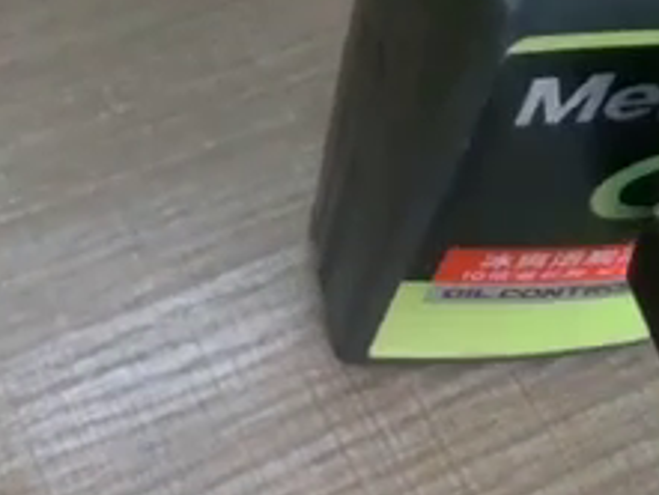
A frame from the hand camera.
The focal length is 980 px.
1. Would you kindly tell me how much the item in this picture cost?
Sorry, the photo can't show that.
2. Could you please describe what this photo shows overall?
The photo is a slightly blurry close-up of a wood-grain surface in greyish-brown tones, with light reflecting off part of it. On the right, partly cut off by the frame, is the lower part of a black container with a label that has light green and red areas and some printed text.
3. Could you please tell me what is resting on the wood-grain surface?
A dark bottle-like container is resting on the wood-grain surface.
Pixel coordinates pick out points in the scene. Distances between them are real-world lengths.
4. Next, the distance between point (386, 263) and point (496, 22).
0.051 m
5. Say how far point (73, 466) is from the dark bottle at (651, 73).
0.118 m
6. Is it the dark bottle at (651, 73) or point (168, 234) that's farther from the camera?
point (168, 234)
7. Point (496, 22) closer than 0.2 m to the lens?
yep
